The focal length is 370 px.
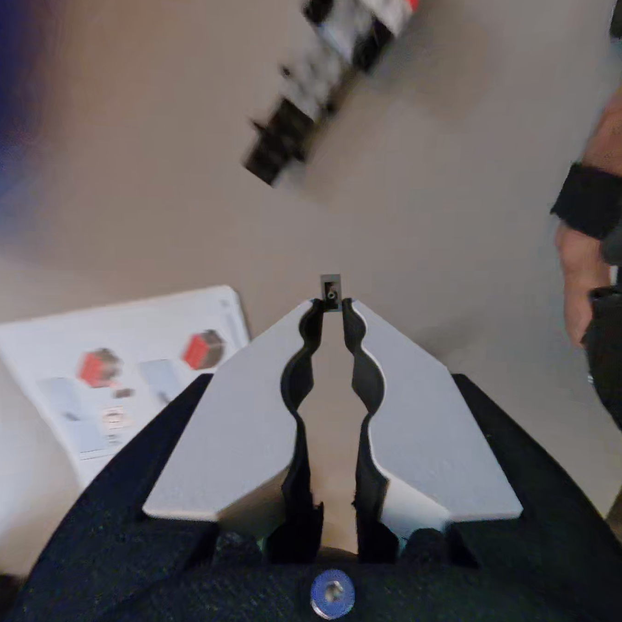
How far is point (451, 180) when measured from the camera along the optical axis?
190 mm

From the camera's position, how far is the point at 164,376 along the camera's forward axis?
0.222 m

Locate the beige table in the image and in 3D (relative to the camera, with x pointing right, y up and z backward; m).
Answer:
(464, 235), at (0.084, 0.039, -0.201)

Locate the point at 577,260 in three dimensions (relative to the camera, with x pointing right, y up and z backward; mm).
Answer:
(111, 20, -151)

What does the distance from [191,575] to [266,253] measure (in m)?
0.162

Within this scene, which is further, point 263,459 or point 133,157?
point 133,157

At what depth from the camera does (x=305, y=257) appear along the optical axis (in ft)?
0.657

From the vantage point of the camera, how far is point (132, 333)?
211mm

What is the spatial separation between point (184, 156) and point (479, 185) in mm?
144

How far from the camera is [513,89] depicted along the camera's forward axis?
176 mm

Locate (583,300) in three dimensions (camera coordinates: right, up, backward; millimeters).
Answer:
(118, 4, -155)

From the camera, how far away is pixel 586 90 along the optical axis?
0.582ft

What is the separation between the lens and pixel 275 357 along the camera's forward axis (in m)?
0.101

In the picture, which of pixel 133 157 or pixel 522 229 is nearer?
pixel 133 157

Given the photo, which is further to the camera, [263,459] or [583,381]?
[583,381]

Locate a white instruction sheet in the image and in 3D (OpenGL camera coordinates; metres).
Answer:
(118,375), at (-0.110, -0.039, -0.219)

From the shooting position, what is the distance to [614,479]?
291 millimetres

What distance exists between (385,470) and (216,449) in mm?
34

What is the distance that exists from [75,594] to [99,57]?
187 millimetres
